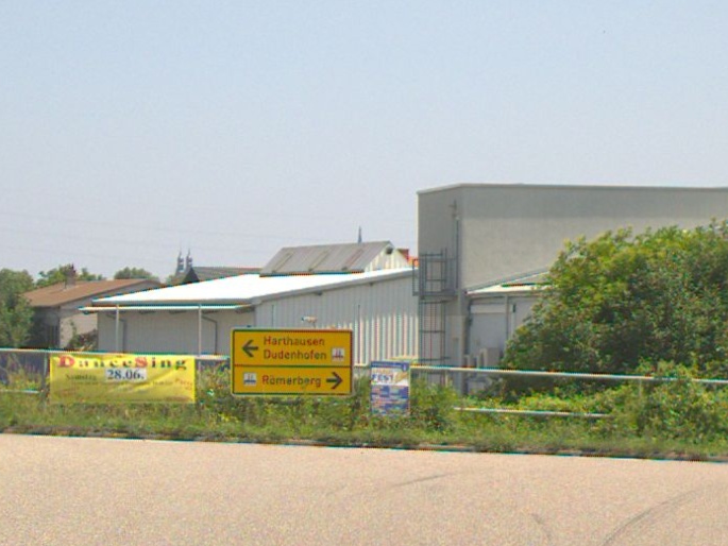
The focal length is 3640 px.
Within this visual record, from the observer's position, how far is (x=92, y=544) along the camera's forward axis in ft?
57.3

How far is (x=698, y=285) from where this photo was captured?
66.1 m

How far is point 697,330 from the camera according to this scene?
2583 inches

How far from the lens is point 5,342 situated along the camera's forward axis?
53.1 metres

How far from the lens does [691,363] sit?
5513 centimetres

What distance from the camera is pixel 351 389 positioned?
2125 inches

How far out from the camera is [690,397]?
54.8 m
